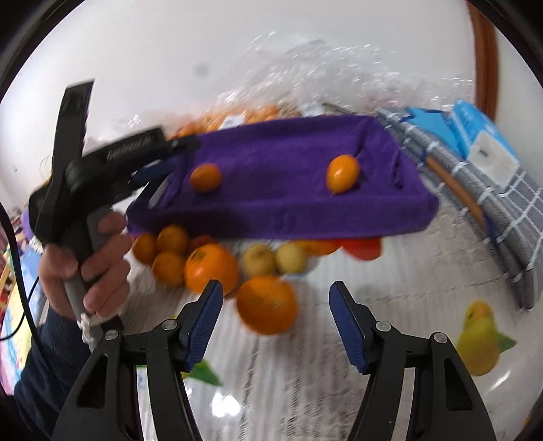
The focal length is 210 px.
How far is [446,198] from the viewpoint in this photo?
17.9 centimetres

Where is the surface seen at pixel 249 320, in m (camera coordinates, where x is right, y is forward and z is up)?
(-0.015, 0.116, -0.054)

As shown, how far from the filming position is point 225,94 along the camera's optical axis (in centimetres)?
39.9

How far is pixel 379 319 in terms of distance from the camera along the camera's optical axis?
0.125 metres

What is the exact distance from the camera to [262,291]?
120mm

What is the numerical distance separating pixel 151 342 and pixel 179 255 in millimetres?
128

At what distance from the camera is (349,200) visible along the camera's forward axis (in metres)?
0.155

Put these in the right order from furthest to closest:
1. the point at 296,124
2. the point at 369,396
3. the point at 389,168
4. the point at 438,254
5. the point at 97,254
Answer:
the point at 296,124
the point at 389,168
the point at 438,254
the point at 97,254
the point at 369,396

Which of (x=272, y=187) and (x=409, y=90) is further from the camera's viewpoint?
(x=409, y=90)

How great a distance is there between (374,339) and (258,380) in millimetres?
90

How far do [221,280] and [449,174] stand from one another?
0.248 metres

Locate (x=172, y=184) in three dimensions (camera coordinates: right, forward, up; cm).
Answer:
(-15.2, 27.6, 6.8)

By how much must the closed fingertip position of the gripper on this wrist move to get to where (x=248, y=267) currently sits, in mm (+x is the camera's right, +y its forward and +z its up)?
(-21, 25, 8)

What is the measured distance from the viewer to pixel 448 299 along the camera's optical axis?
116 mm

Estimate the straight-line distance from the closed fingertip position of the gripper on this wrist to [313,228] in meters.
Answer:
0.066

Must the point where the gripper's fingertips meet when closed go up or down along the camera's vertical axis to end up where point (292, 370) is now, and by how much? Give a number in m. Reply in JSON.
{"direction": "down", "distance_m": 0.056}

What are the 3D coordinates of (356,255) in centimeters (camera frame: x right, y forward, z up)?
(6.7, 16.5, -2.1)

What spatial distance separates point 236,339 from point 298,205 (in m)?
0.113

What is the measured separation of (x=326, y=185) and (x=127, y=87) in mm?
627

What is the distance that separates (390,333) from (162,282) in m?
0.176

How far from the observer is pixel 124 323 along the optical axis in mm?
153

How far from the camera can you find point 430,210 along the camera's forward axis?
159mm

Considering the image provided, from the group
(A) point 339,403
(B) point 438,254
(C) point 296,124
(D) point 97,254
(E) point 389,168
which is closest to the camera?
(A) point 339,403

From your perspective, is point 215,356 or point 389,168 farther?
point 389,168

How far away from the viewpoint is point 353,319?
0.248 feet

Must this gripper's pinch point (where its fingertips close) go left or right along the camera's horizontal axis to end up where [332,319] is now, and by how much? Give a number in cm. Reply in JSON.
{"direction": "right", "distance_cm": 3.9}

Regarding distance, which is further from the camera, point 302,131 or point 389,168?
point 302,131
